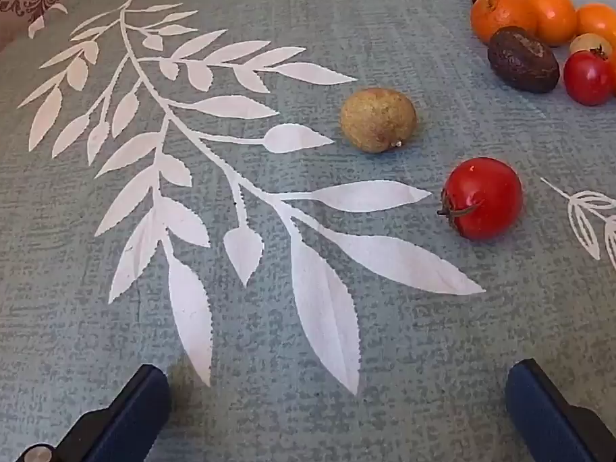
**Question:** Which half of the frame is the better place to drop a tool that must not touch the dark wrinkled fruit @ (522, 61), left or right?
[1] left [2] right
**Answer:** 1

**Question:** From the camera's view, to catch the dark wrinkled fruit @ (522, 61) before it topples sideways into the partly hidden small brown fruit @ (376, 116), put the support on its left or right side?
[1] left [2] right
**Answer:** 1

